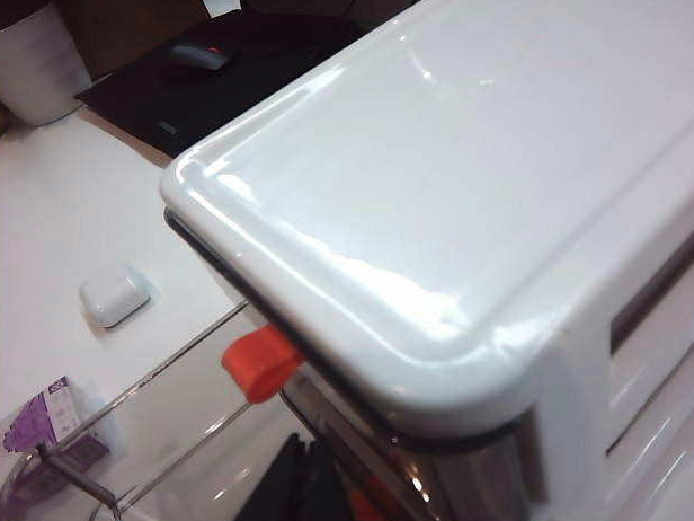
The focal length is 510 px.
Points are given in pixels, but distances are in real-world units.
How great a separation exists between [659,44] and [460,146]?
0.060 meters

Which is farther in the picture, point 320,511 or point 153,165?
point 153,165

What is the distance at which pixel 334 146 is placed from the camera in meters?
0.145

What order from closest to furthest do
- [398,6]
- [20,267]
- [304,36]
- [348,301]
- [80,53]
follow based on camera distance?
1. [348,301]
2. [20,267]
3. [398,6]
4. [304,36]
5. [80,53]

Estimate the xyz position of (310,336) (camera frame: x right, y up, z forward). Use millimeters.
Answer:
(-7, -15, 99)

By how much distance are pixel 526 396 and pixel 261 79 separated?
573 millimetres

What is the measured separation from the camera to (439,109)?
14.2 centimetres

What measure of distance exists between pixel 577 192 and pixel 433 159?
3.6 centimetres

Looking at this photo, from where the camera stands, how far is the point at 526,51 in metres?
0.150

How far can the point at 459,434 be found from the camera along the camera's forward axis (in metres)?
0.082

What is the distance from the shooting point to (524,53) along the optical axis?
5.89 inches

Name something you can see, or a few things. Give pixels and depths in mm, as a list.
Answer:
- small white case (112,296): 374 mm
- drawer (463,202): 110 mm

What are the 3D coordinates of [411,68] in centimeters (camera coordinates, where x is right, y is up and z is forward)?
(2.1, 6.3, 16.6)

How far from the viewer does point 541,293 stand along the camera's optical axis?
0.087 meters

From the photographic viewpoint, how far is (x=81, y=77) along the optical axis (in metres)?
0.810

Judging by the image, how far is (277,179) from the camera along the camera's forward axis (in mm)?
141

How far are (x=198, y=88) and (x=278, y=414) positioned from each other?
0.477 meters

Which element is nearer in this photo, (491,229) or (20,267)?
(491,229)
